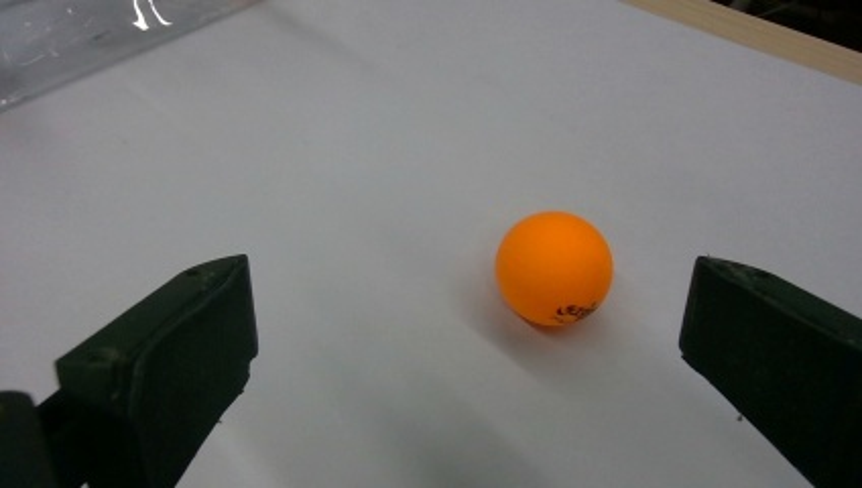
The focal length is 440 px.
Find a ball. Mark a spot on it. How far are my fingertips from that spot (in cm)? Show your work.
Where the fingertips would meet: at (465, 269), depth ≈ 11.2 cm
Ball: at (553, 267), depth ≈ 13.8 cm
Ahead = object depth − fingertip depth = 13.8 − 11.2 = 2.6 cm
Right of the fingertips ≈ 3.0 cm
Down from the fingertips ≈ 0.1 cm
Straight-line distance = √(ahead² + right² + down²) = √(2.6² + 3.0² + 0.1²) = 4.0 cm
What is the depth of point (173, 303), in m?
0.07
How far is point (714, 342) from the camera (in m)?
0.08
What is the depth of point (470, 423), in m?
0.14
